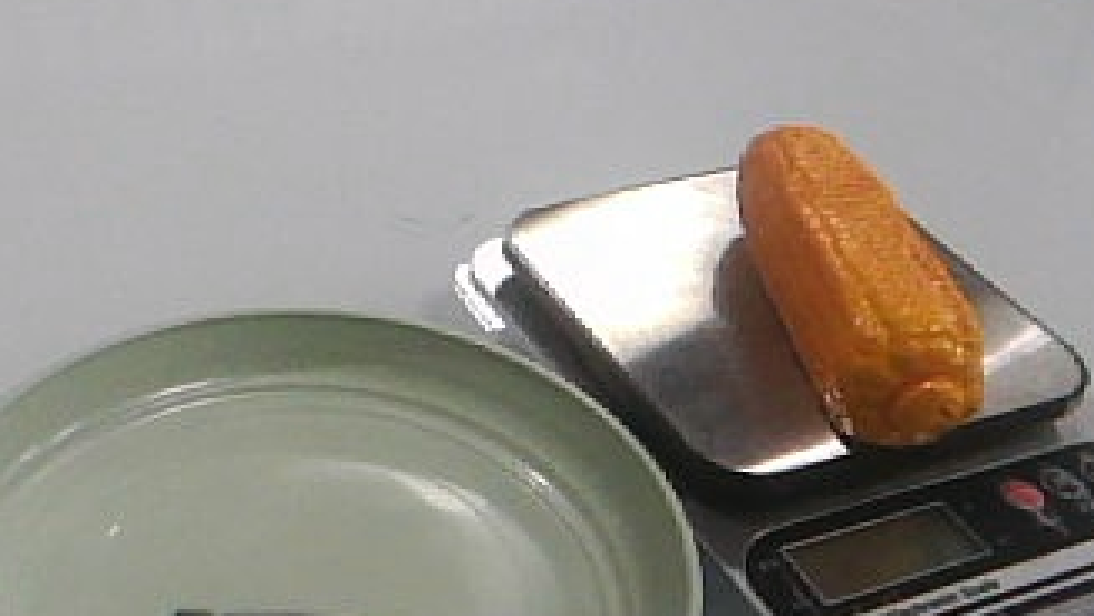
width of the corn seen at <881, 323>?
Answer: Just about 4.3 centimetres.
